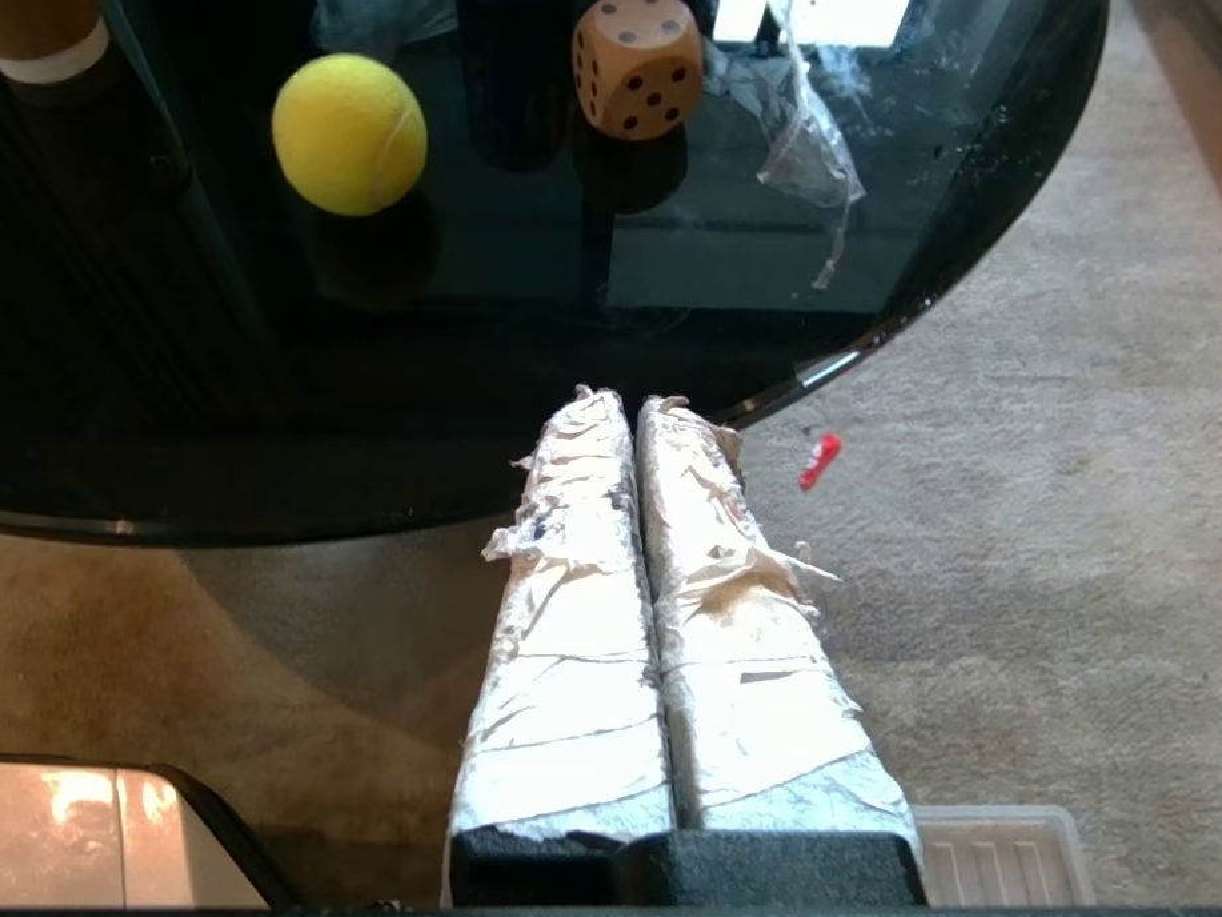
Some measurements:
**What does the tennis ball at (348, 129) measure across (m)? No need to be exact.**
I'd estimate 0.06 meters.

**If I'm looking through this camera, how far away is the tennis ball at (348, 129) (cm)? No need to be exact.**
It's roughly 35 centimeters from the lens.

